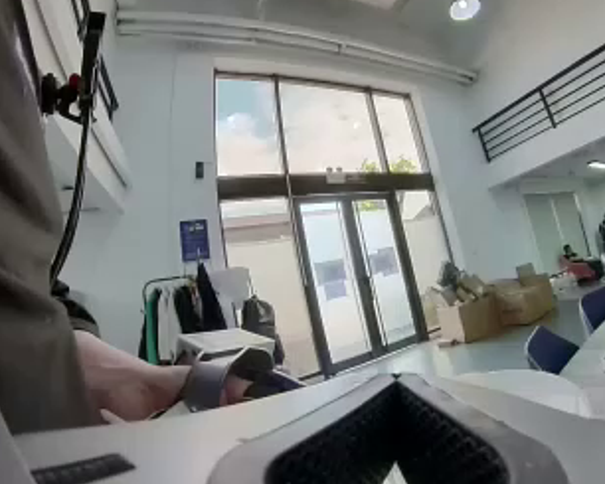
Query: the depth at the point at (420, 80)? Roughly is fine.
Result: 4.9 m.
Query: the depth at the point at (279, 8)? Roughly is fine.
Result: 4.1 m.
Query: the depth at the point at (319, 313)? Roughly is fine.
Result: 3.9 m.
Query: the depth at the point at (451, 168)? Roughly is fine.
Result: 4.7 m.
Query: the depth at the point at (315, 36)? Roughly is fine.
Result: 3.9 m.
Query: the depth at the point at (414, 334)? Roughly is fine.
Result: 4.2 m.
Query: Determine whether the point at (528, 60) is positioned at a distance of less than 8.2 m from the camera.
Result: Yep.
Query: Not the pixel distance, the real one: how far is the point at (528, 60) from the point at (319, 313)? Roughly is fine.
Result: 5.4 m.
